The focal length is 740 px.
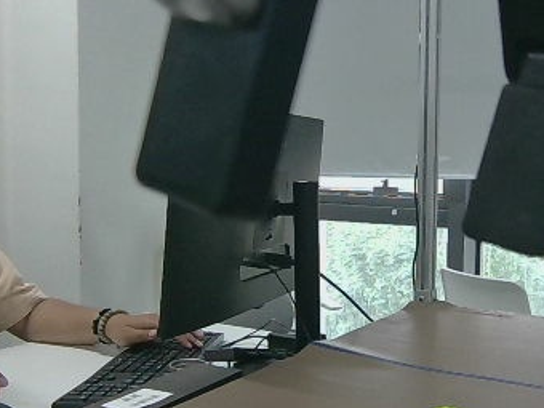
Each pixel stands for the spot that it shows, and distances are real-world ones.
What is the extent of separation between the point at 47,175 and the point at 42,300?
929mm

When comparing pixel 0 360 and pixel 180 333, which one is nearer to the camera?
pixel 180 333

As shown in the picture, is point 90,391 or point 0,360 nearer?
point 90,391

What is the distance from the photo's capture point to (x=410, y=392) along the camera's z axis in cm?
84.7

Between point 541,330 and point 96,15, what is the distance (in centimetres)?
169.5

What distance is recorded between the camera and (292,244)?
1.298 meters

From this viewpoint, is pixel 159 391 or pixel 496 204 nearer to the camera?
pixel 496 204

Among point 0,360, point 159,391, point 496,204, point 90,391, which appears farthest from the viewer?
point 0,360

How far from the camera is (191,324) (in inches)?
40.21

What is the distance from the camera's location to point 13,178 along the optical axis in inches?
94.41

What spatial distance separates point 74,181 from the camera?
228.5cm

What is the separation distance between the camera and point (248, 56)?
10.4cm

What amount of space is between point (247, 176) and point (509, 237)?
118mm

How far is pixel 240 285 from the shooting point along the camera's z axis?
3.737 ft

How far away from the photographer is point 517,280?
8.992 feet

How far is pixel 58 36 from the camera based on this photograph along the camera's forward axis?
2.287 metres

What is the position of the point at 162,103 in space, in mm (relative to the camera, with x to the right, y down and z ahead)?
(-16, -15, 113)

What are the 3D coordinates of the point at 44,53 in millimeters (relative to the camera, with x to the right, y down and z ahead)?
(-675, -449, 2316)

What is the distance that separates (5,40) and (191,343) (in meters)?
1.424

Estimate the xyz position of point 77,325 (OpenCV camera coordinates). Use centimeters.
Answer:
(-36.3, 23.0, 144.1)

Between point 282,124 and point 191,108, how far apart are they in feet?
0.044

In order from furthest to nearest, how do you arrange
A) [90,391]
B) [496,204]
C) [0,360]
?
[0,360], [90,391], [496,204]
